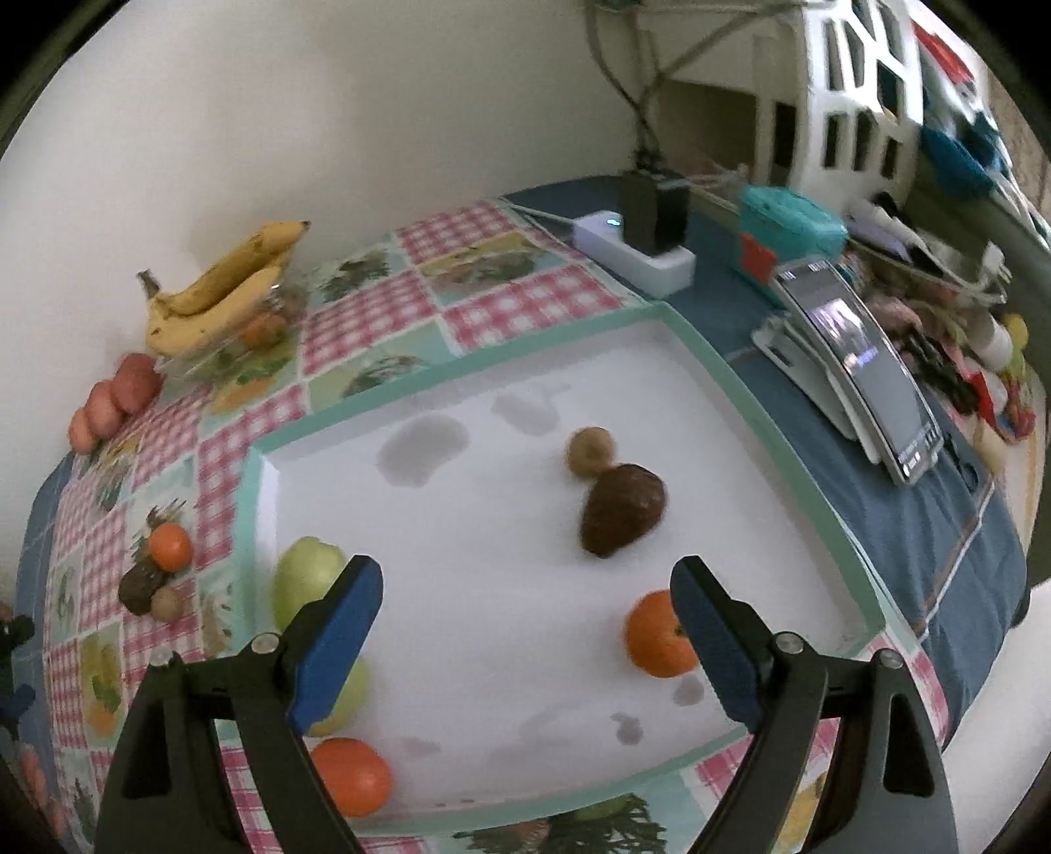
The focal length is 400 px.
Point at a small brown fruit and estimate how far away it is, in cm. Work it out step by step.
Position in the image: (592, 449)
Endpoints: (566, 452), (615, 452)
Apparent span = 615 - 566 = 49 px
Physical span ≈ 2.4 cm
Distance = focal length · physical span / apparent span = 400 · 2.4 / 49 = 19.6 cm
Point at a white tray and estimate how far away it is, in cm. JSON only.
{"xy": [509, 707], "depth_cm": 14.9}
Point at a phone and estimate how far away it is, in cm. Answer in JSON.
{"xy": [826, 309], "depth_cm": 19.6}
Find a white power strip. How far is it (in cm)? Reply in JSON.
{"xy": [665, 274], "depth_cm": 27.8}
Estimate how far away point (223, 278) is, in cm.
29.8
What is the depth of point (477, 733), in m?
0.144
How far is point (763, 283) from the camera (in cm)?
27.2
